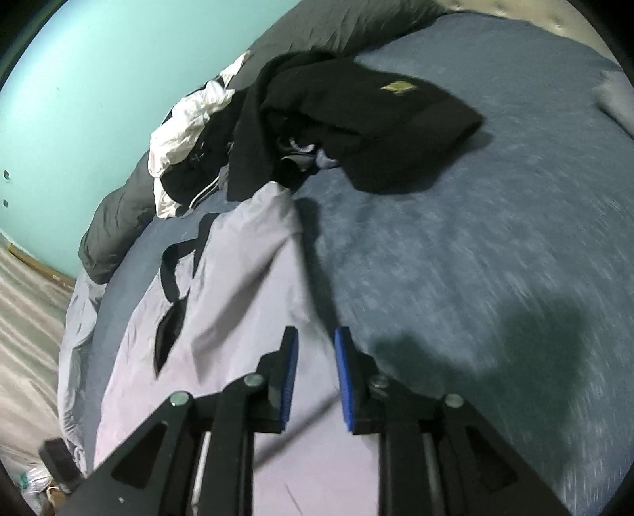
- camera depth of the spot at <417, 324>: 16.1 cm
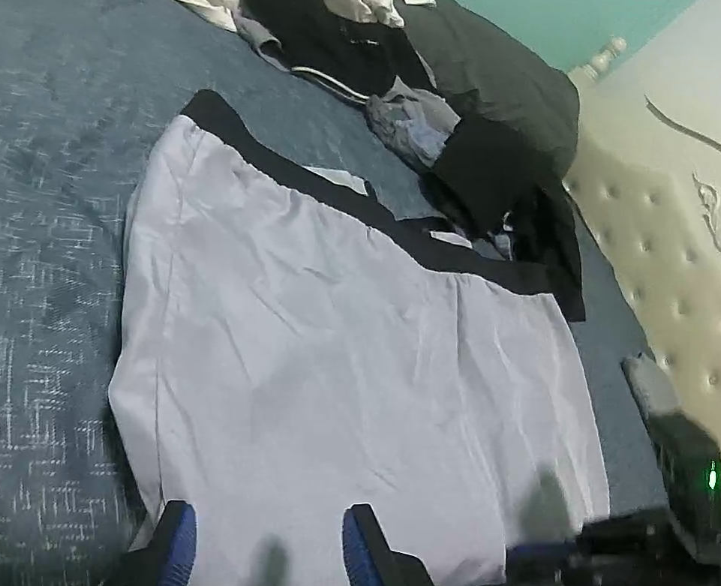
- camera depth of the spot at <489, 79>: 91.9 cm
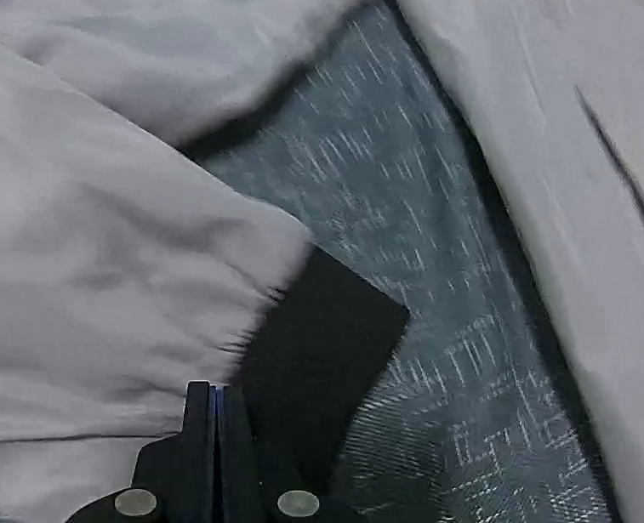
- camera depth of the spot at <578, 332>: 13.8 cm
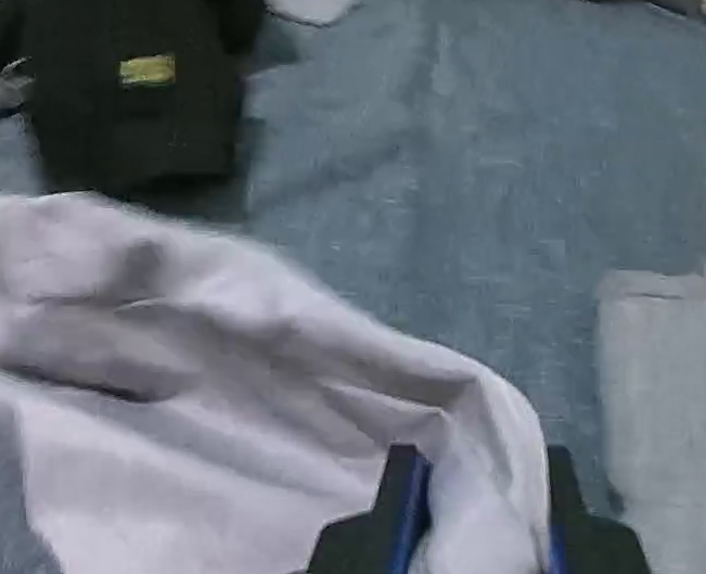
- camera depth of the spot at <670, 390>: 30.0 cm
